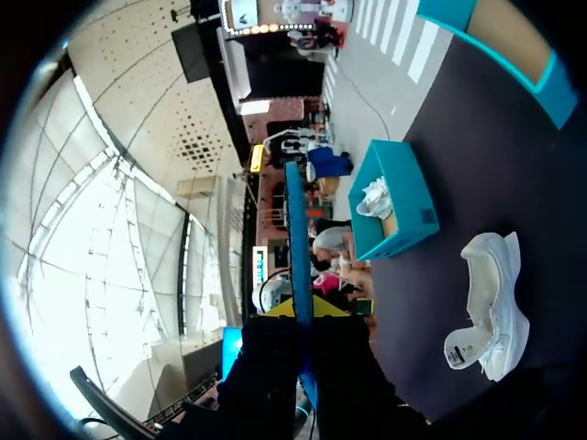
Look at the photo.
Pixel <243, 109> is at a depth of 5.79 m.
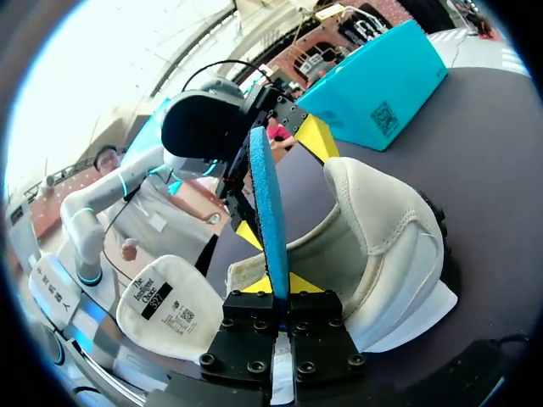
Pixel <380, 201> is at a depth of 0.07 m.
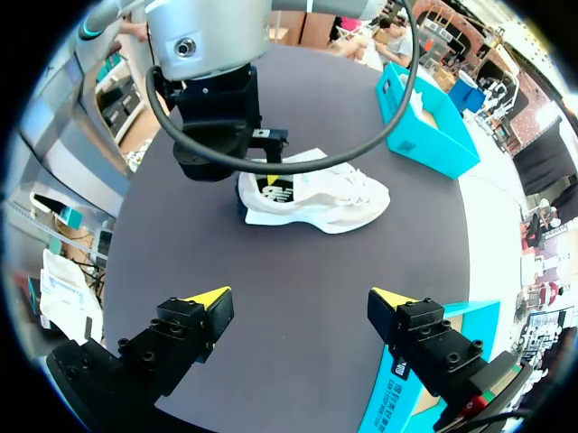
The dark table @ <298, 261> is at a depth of 0.34 m.
